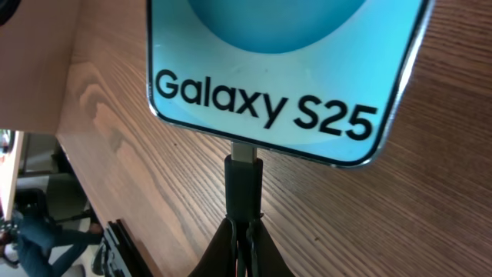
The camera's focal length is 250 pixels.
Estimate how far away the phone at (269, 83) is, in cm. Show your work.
Real size ≈ 7.1 cm
Edges: (147, 83), (406, 83)
Size in pixels = 406 - 147 = 259 px
Distance = focal length * real size / size in pixels = 250 * 7.1 / 259 = 6.9 cm
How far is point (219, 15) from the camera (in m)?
0.065
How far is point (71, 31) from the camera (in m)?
0.559
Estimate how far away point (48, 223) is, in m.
1.715
